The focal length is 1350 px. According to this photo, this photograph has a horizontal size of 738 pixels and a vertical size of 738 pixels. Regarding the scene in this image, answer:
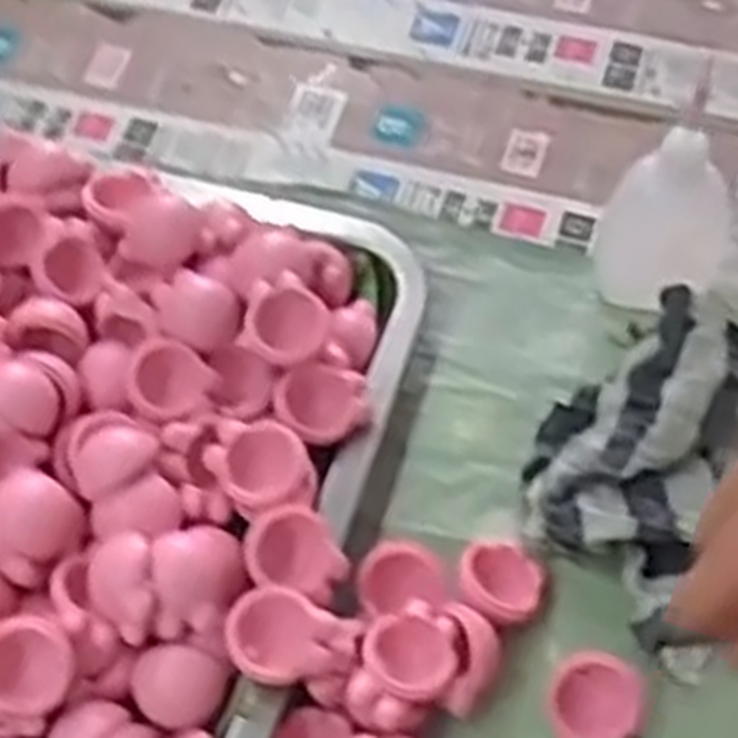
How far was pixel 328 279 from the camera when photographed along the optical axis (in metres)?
0.502

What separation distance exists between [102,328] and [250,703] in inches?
5.83

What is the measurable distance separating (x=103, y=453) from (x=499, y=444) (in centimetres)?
14.2

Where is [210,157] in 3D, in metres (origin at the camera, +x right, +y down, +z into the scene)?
(-0.068, -0.090, 0.574)

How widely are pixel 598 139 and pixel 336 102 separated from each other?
11.1 centimetres

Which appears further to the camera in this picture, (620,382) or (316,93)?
(316,93)

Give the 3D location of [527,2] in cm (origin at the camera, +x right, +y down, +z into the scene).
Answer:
(7.1, -16.6, 61.4)

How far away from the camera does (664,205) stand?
1.540 ft

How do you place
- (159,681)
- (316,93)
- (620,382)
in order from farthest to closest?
(316,93) > (620,382) > (159,681)

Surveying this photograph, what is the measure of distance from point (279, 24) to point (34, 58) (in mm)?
113

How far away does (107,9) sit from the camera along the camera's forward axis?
62.1 cm

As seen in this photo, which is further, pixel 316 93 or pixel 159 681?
pixel 316 93

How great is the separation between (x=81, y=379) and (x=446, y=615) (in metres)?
0.156

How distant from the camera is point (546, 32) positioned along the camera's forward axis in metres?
0.601

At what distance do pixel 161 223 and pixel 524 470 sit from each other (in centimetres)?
16.0

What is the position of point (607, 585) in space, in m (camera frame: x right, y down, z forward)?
(0.079, 0.072, 0.460)

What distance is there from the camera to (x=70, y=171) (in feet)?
1.700

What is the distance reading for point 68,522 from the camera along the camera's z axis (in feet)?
1.474

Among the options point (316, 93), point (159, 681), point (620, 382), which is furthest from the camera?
point (316, 93)

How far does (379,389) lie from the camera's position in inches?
19.25

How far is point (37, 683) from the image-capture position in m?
0.413

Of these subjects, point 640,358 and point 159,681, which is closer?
point 159,681

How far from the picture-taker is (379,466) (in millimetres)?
486
